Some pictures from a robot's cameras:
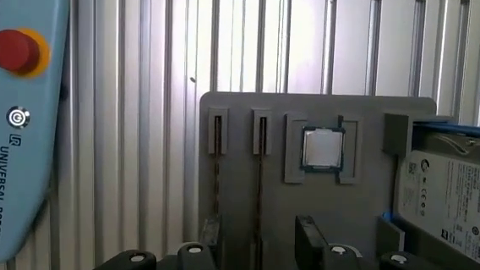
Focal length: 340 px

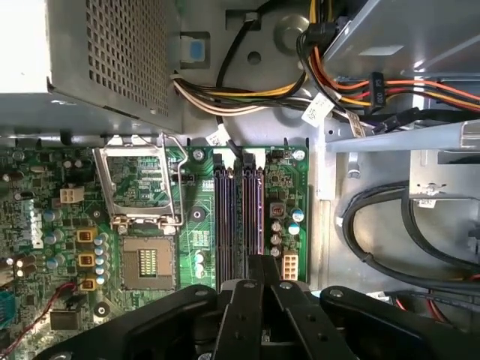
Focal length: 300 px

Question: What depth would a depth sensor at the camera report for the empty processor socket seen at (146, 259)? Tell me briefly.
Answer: About 221 millimetres.

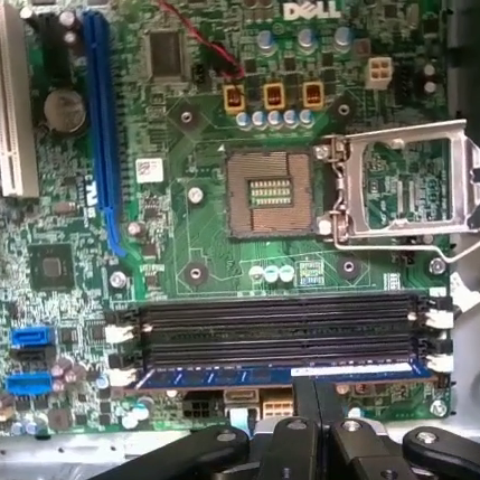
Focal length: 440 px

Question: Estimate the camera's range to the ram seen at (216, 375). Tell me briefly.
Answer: Roughly 206 millimetres from the viewpoint.

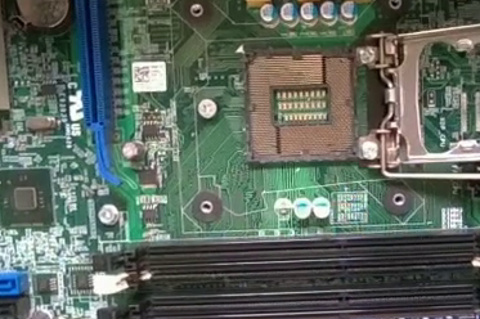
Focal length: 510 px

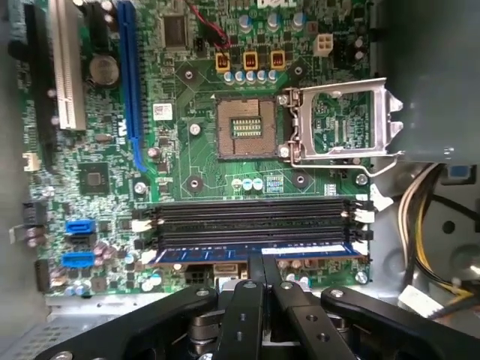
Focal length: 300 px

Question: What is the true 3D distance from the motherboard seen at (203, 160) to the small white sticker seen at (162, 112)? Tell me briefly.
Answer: Best guess: 44 millimetres.

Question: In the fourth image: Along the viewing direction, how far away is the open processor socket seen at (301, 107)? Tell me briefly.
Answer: Estimated at 195 millimetres.

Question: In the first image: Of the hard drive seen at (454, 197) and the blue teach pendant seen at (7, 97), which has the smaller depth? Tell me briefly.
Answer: The hard drive, it seems.

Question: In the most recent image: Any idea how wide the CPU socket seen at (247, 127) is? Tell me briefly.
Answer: Around 40 millimetres across.

